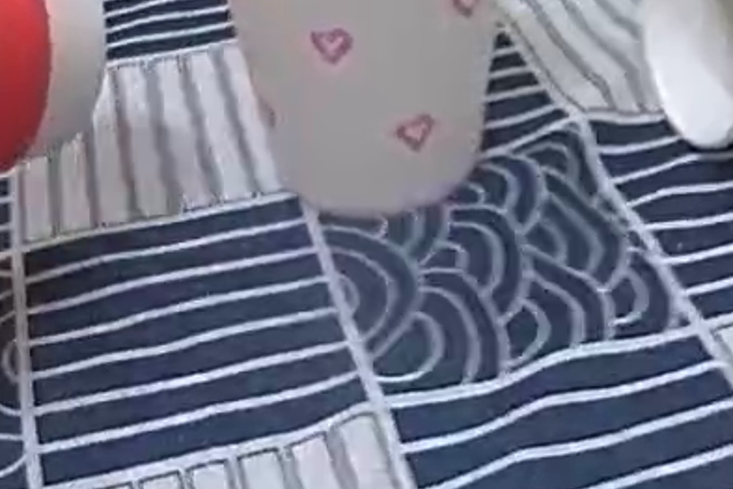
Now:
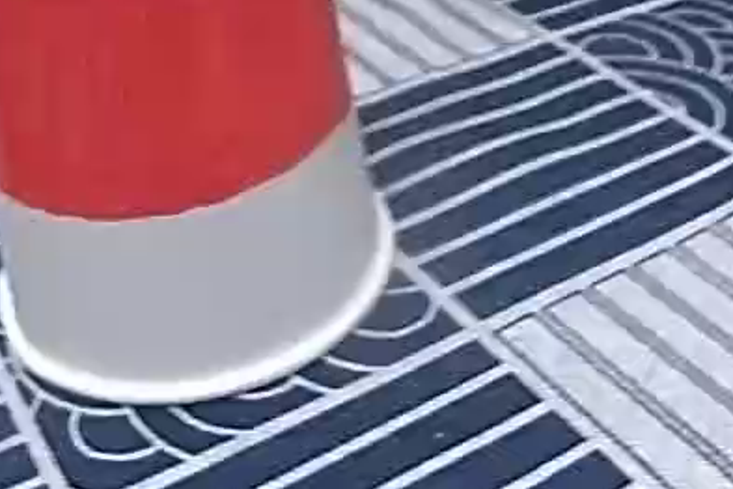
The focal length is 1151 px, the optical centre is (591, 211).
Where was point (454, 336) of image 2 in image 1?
out of view
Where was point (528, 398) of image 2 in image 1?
out of view
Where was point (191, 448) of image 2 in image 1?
out of view
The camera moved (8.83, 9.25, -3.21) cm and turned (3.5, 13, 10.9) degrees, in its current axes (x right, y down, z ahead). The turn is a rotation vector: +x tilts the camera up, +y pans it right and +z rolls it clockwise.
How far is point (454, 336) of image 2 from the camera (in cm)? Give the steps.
Same point in image 1: out of view, so can't triangulate
Estimated depth ≈ 18.9 cm
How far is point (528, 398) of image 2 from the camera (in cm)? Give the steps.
Same point in image 1: out of view, so can't triangulate
Estimated depth ≈ 17.8 cm
